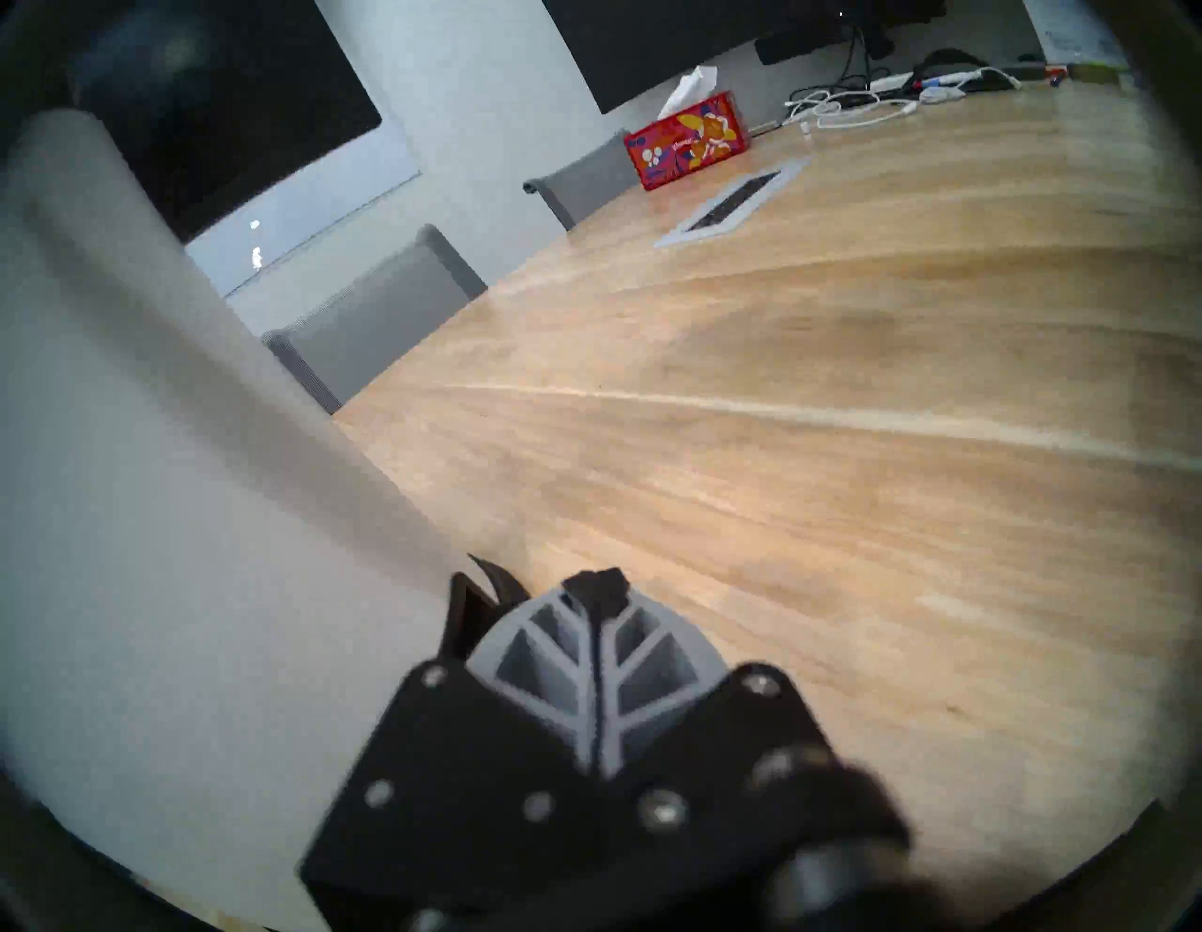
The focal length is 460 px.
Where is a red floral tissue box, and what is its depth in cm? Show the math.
Position in the image: (703, 134)
Edge pixels: (633, 163), (737, 119)
Apparent size = sqrt((737 - 633)^2 + (163 - 119)^2) = 113 px
Actual size: about 22.5 cm
Depth = focal length * actual size / apparent size = 460 * 22.5 / 113 = 91.6 cm
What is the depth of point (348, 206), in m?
2.183
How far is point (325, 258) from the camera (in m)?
2.171
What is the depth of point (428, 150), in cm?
224.0
